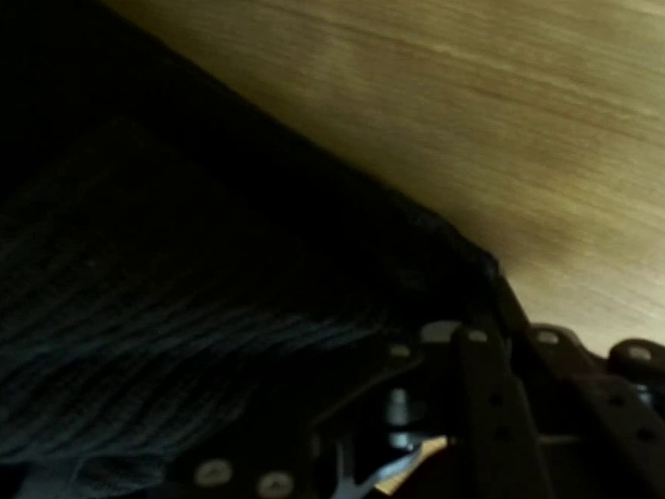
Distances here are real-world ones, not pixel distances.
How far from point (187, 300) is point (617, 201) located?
0.383 ft

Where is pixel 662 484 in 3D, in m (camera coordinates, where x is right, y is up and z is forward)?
(0.044, -0.032, 0.071)

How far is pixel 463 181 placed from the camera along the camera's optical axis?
0.527 ft

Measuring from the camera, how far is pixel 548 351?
0.387 feet

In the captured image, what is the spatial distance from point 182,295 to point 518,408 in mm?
92

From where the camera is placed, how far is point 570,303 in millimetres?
167

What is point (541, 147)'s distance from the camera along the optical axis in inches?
5.71

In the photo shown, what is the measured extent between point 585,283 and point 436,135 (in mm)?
63

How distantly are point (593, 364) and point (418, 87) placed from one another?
8.5 cm

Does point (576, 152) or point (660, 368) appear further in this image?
point (576, 152)

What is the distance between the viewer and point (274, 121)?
173 millimetres

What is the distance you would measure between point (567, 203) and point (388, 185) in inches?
2.07

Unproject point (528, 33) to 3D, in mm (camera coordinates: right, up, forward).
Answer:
(48, 53, 133)

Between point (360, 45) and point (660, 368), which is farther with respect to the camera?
point (360, 45)

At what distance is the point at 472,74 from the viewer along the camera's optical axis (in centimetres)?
14.3

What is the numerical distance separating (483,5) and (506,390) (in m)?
0.093

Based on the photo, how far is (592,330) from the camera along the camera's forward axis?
16.9 centimetres

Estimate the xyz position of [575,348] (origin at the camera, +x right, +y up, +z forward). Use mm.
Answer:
(54, -22, 120)

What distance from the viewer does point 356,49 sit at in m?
0.154

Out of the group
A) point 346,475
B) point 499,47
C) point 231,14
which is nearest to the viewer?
point 346,475

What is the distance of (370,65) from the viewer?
0.506ft

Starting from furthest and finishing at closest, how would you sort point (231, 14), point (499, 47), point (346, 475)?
point (231, 14) → point (499, 47) → point (346, 475)

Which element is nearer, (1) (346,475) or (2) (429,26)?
(1) (346,475)
